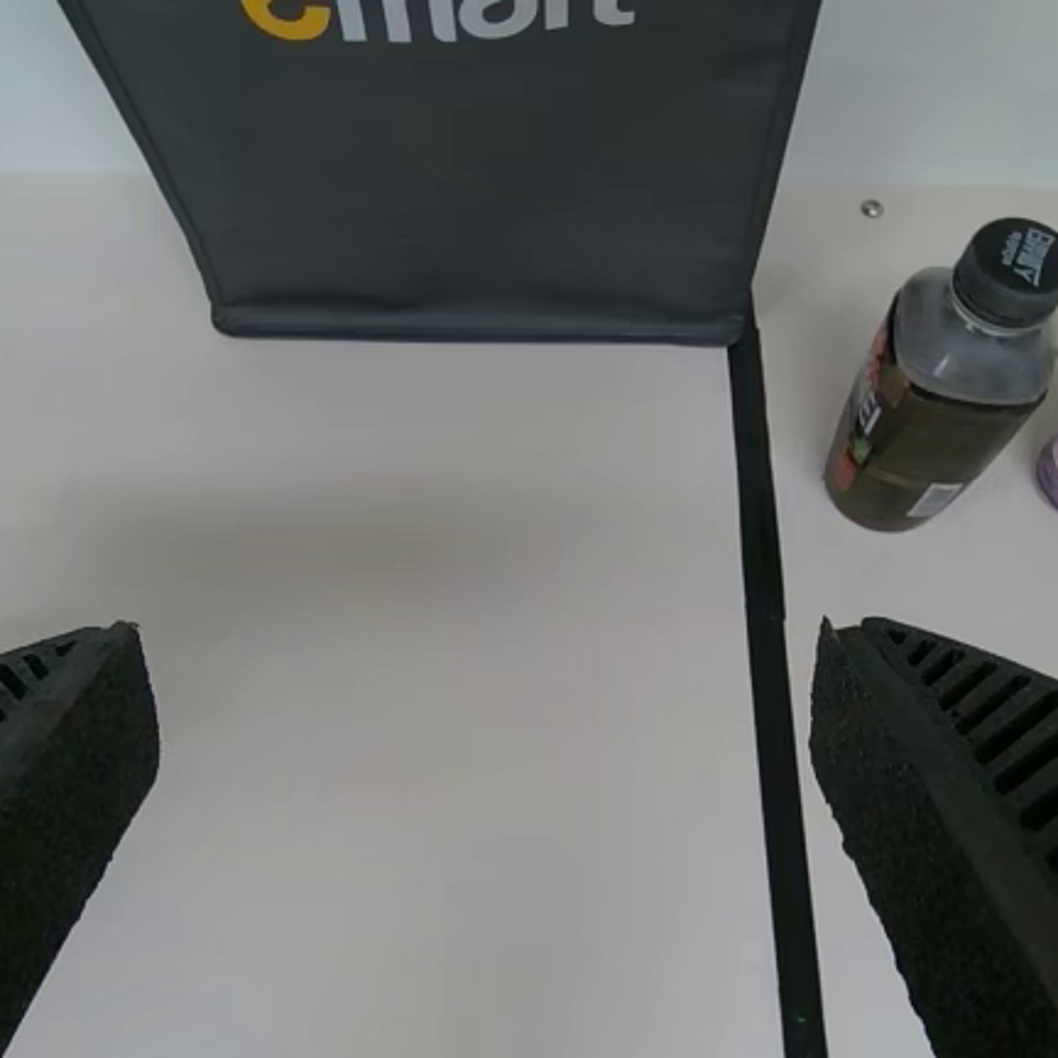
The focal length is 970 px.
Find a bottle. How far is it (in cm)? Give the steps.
Pixel: (956, 373)
Endpoints: (874, 340), (1033, 410)
Span in the image = √((1033 − 874)² + (410 − 340)²) = 174 px
Physical span ≈ 7.0 cm
Depth = focal length × physical span ÷ span in the image = 970 × 7.0 ÷ 174 = 39.0 cm
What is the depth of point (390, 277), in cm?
49.7
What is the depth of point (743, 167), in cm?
43.8
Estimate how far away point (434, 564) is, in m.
0.482
